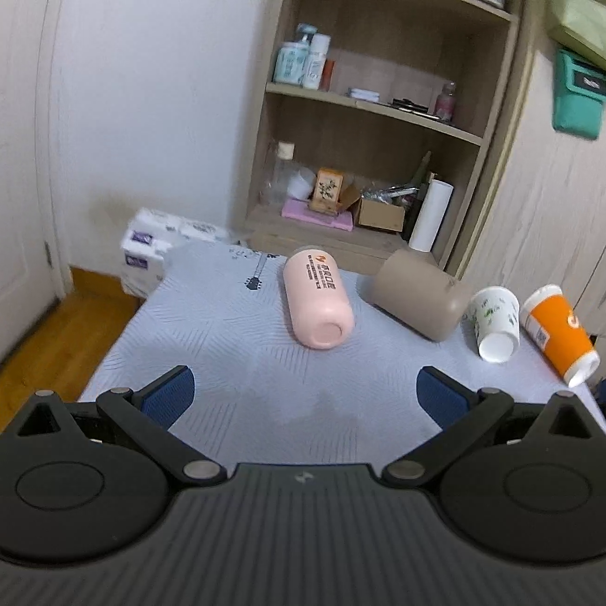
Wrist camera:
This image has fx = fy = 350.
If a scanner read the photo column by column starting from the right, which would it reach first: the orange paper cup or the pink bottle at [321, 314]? The orange paper cup.
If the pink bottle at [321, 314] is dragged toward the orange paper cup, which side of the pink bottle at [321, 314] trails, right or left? Left.
